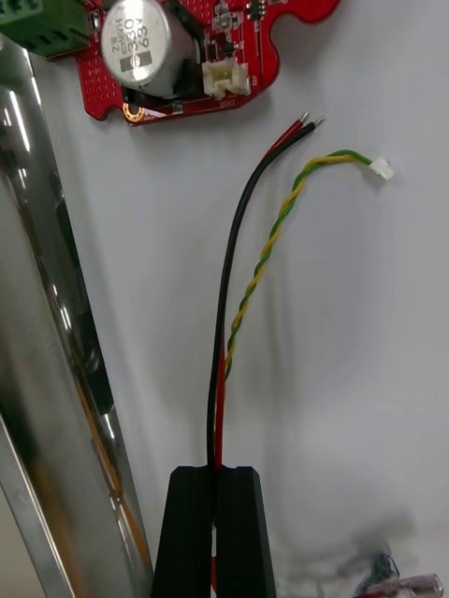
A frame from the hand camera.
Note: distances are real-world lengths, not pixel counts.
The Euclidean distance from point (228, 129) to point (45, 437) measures 10.0 cm.
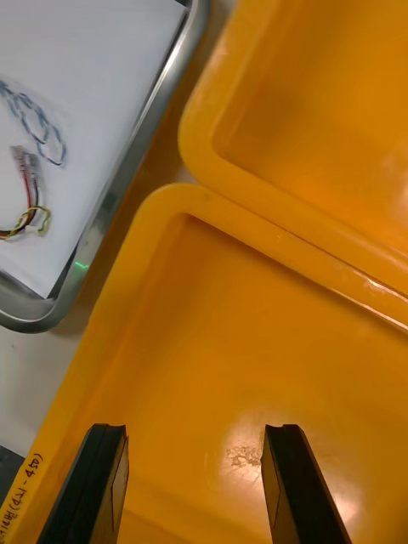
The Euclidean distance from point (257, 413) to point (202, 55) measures 25.6 cm.
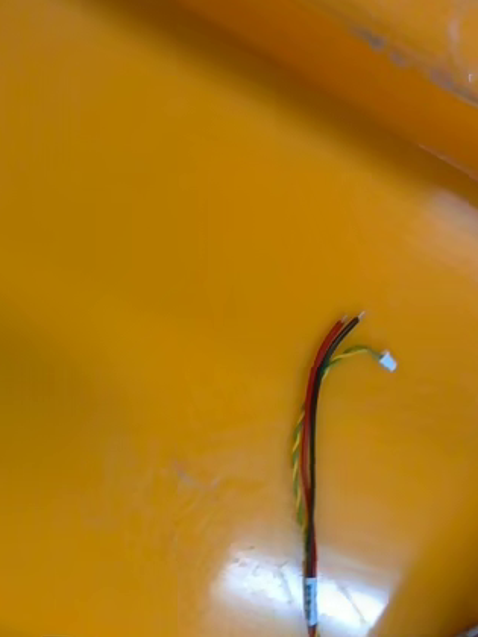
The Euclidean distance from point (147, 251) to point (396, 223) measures 7.3 cm.
